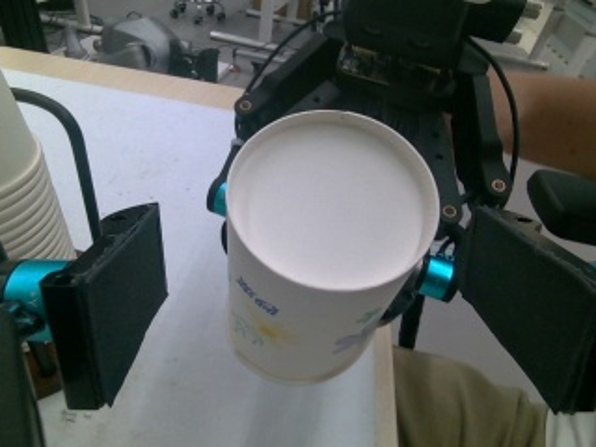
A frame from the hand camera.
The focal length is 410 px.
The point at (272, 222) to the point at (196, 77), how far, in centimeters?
As the crow flies, the point at (272, 222) to the point at (196, 77) is 205.3 cm.
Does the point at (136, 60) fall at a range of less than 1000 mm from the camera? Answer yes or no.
no
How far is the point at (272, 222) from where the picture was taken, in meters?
Seen from the camera, the point at (272, 222) lies at a depth of 0.090 m.
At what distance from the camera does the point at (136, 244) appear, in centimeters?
The point at (136, 244) has a depth from the camera of 8.4 cm.
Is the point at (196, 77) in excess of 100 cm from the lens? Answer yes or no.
yes
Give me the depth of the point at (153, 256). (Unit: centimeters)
The range from the camera to the point at (153, 256) is 9.2 cm.
